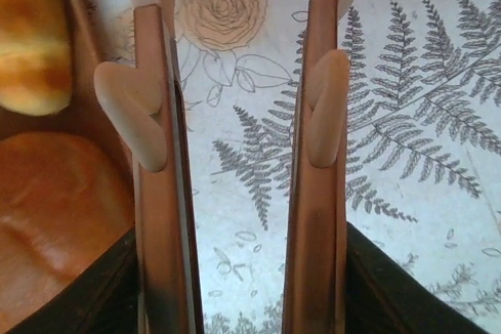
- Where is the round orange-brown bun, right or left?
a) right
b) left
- b
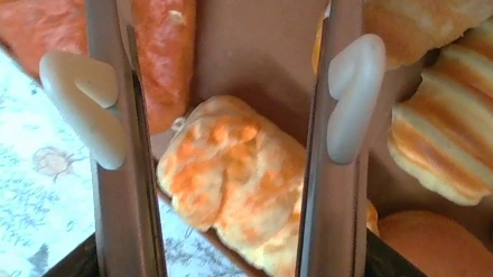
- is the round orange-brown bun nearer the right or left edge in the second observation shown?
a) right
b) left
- a
